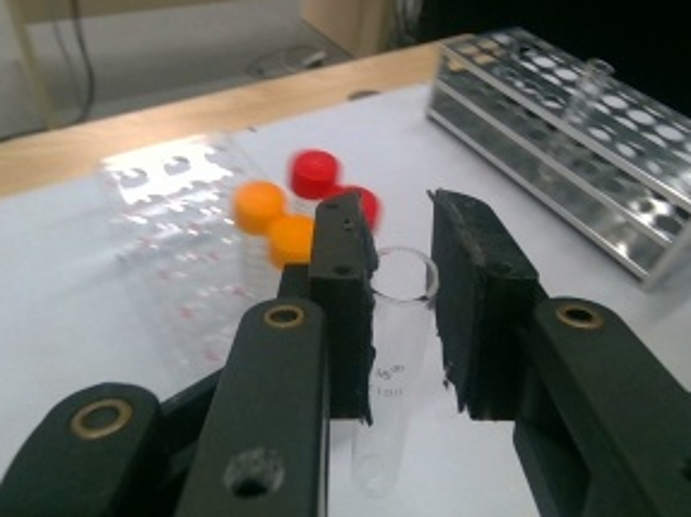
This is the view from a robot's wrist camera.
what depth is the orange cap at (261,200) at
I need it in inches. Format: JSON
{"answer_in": 7.8}

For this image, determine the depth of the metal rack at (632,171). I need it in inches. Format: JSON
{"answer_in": 13.2}

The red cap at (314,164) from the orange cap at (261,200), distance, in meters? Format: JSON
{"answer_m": 0.027}

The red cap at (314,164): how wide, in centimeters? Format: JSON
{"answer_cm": 1.7}

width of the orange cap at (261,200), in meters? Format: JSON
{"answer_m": 0.018}

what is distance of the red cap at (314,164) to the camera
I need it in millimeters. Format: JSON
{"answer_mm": 209}

